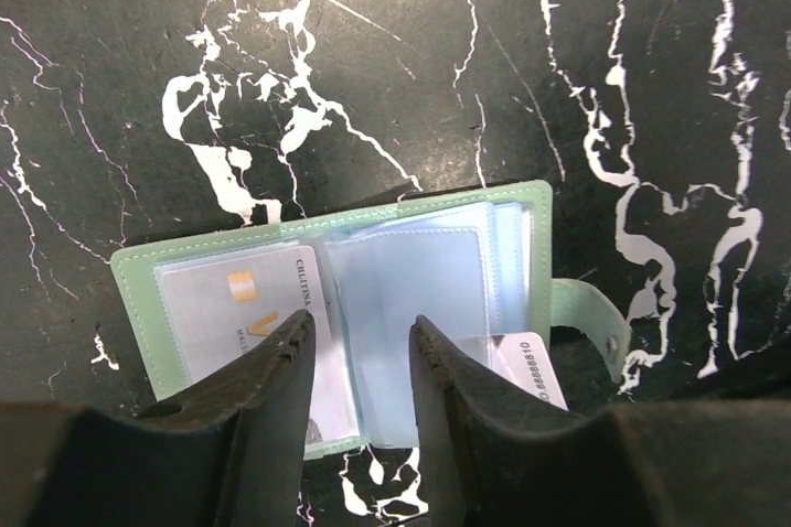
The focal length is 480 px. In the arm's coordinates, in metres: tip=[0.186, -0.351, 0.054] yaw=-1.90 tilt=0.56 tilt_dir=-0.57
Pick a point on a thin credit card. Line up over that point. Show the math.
Thin credit card: at (231, 298)
Spot straight below the gripper: (349, 289)
Offset right in the picture ≈ -0.043 m
Offset up in the picture ≈ -0.002 m
Picture right, in the arm's axes = (cos(yaw), sin(yaw)) = (cos(-1.90), sin(-1.90)) = (-0.323, -0.946)
Picture up, in the arm's axes = (-sin(yaw), cos(yaw)) = (0.946, -0.323)
Move = offset right × picture right + offset up × picture up = -0.043 × (-0.323, -0.946) + (-0.002) × (0.946, -0.323) = (0.012, 0.041) m
Goal = tip + move = (0.186, -0.351) + (0.012, 0.041) = (0.198, -0.310) m
Length of the move = √(0.012² + 0.041²) = 0.043 m
Lined up to begin with (within 0.02 m)? 0.043 ≥ 0.02, so no
